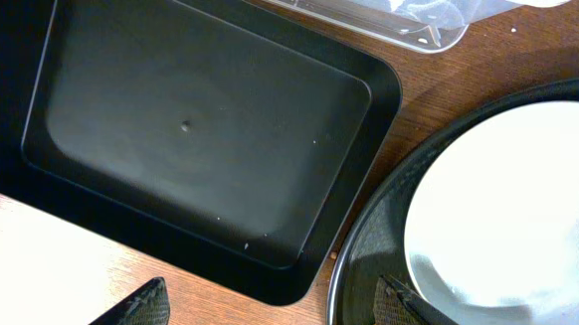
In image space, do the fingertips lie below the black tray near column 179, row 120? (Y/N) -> Y
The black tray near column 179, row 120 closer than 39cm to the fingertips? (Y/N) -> Y
